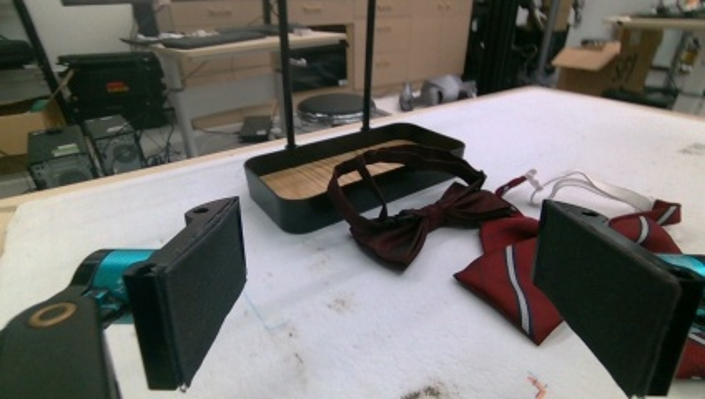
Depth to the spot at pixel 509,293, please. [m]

about 0.206 metres

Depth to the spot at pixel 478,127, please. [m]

about 0.494 metres

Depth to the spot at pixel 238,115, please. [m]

about 2.555 metres

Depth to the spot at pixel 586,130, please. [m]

about 0.478 metres

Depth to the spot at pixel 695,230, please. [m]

about 0.276 metres

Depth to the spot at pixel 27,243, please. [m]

about 0.268 metres

